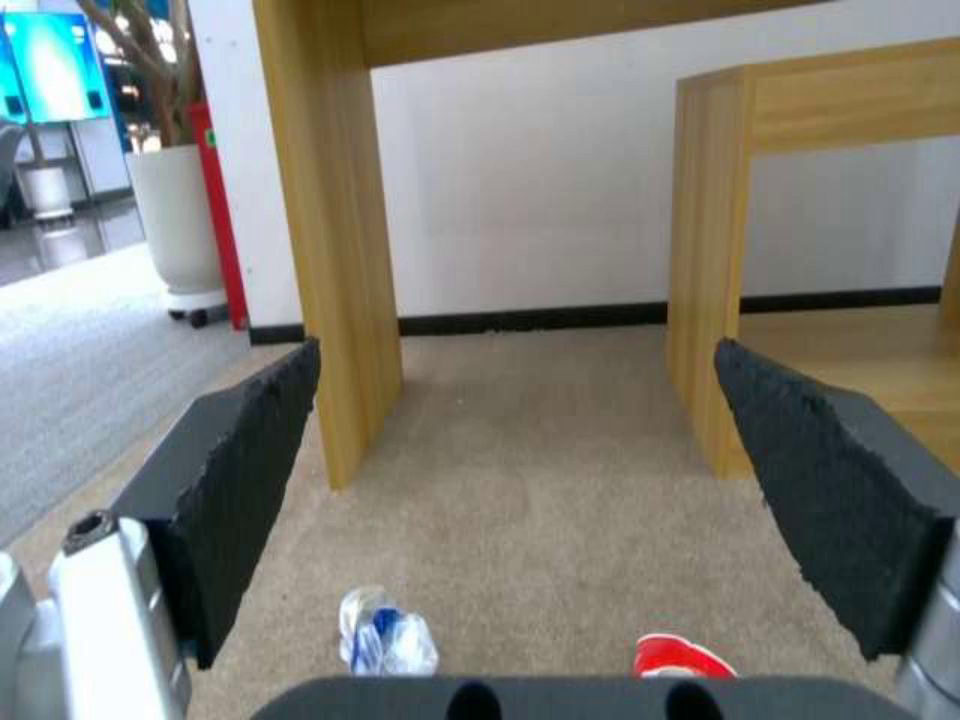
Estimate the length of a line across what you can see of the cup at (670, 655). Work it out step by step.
Actual size: about 8.3 cm
Edges: (635, 655), (718, 656)
Size in the image = sqrt((718 - 635)^2 + (656 - 655)^2) = 83 px
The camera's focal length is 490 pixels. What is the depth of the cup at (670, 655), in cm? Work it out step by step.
Distance from the camera = focal length * actual size / size in the image = 490 * 8.3 / 83 = 49.0 cm
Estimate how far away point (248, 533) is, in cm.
8.9
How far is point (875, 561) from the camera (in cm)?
7.8
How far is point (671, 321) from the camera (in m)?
1.051
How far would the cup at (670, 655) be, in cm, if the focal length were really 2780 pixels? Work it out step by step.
Distance from the camera = focal length * actual size / size in the image = 2780 * 8.3 / 83 = 278.0 cm
